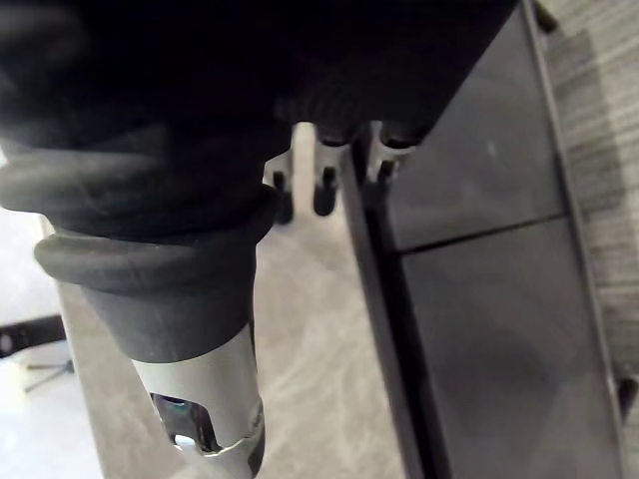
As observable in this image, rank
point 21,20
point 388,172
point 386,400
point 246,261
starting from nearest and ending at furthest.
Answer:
point 21,20 < point 246,261 < point 388,172 < point 386,400

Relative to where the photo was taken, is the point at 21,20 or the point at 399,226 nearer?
the point at 21,20

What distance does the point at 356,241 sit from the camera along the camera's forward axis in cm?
20.9

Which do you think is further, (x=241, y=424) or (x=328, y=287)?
(x=328, y=287)

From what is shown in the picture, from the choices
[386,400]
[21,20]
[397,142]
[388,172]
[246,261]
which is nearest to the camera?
[21,20]

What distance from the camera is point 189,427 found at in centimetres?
6.9

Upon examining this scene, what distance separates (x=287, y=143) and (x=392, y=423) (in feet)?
0.686

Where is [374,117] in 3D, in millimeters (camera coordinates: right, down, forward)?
(16, -33, 75)

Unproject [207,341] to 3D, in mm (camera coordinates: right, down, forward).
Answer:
(-22, 19, 62)

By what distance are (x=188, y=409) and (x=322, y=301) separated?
0.415ft

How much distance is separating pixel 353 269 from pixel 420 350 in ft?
0.284

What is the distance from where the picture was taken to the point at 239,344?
69mm

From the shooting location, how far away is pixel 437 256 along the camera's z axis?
253mm

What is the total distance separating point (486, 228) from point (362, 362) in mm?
195

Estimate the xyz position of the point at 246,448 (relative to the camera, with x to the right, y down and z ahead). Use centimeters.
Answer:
(-1.8, 5.3, 8.0)

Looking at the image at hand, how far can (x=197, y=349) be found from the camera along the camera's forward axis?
0.202 feet

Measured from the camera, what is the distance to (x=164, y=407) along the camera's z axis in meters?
0.066

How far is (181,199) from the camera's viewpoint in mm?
47

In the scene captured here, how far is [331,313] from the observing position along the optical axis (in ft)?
0.627

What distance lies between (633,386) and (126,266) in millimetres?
745

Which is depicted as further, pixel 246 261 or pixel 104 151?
pixel 246 261

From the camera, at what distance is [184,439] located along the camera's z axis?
71 mm
